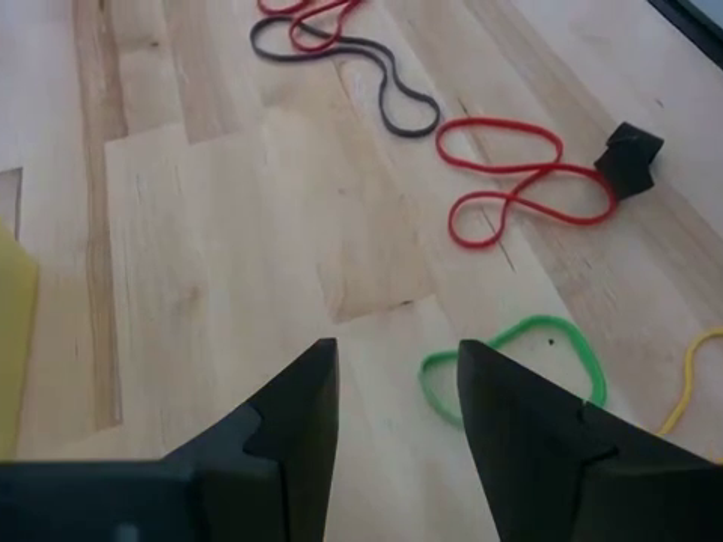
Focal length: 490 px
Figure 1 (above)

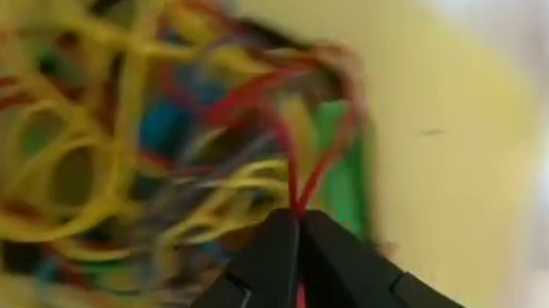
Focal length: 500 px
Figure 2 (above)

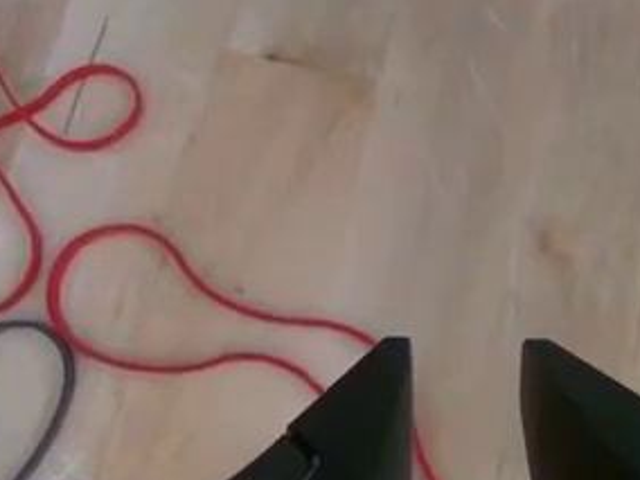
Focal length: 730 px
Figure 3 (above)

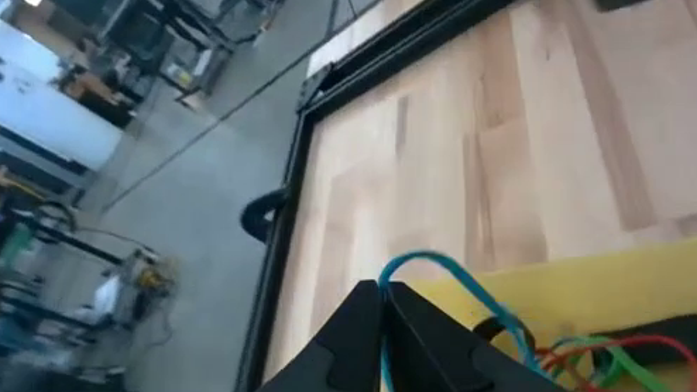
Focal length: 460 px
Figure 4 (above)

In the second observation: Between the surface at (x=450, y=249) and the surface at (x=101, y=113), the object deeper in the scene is the surface at (x=450, y=249).
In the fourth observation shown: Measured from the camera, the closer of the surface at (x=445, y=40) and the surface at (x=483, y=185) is the surface at (x=483, y=185).
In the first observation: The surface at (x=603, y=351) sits 0.18 m from the camera.
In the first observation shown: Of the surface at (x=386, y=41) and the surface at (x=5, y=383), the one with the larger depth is the surface at (x=386, y=41).
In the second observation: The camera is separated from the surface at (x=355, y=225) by 0.20 m.
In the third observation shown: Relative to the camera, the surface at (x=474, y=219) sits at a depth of 0.19 m.
